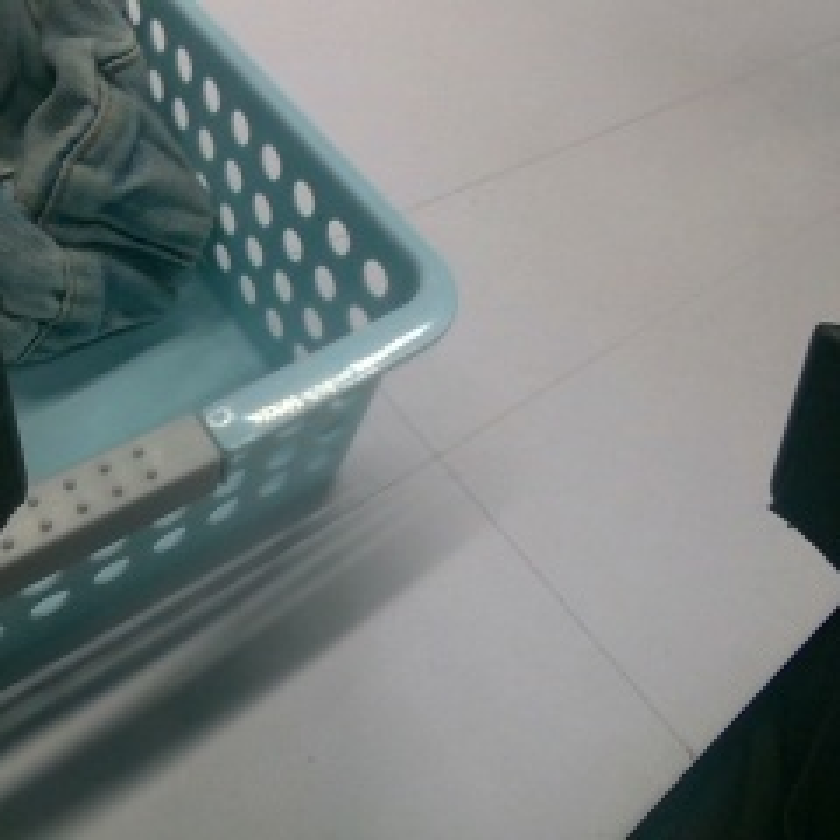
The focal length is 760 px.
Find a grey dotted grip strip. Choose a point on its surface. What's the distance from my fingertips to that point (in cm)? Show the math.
Where the fingertips would meet: pixel (383, 387), depth ≈ 10.8 cm
Grey dotted grip strip: pixel (99, 509), depth ≈ 11.9 cm
Forward = object depth − fingertip depth = 11.9 − 10.8 = 1.1 cm
Right of the fingertips ≈ -4.4 cm
Down from the fingertips ≈ 1.9 cm
Straight-line distance = √(forward² + right² + down²) = √(1.1² + (-4.4)² + 1.9²) = 4.9 cm
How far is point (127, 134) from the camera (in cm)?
20.0
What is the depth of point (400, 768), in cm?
18.4
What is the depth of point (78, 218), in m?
0.20
